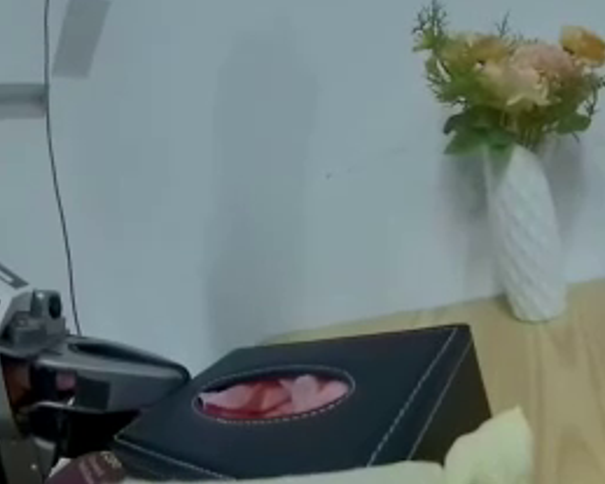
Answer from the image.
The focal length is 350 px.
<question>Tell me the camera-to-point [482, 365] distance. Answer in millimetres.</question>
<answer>280 mm.</answer>
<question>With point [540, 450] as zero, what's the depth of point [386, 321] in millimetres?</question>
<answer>356 mm.</answer>
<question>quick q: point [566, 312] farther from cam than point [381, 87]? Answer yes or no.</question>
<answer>No.</answer>
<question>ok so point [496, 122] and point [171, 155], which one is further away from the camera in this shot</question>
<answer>Point [171, 155].</answer>
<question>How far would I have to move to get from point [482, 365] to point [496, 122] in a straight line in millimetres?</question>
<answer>234 mm.</answer>
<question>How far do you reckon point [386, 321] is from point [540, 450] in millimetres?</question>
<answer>357 mm.</answer>
